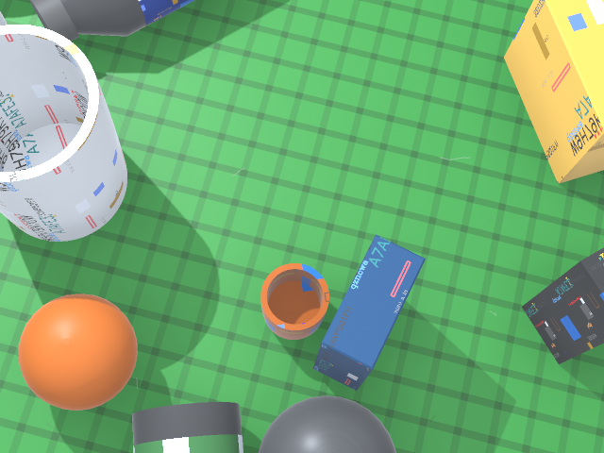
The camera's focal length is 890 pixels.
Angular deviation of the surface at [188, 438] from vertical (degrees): 85 deg
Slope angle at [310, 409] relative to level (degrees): 55 deg
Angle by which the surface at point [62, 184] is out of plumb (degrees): 1 deg
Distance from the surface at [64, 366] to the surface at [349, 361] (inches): 5 inches
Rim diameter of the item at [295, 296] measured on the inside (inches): 1 inch
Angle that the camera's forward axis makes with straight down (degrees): 17 deg
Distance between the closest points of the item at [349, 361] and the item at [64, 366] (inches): 3 inches
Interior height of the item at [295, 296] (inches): 1 inch
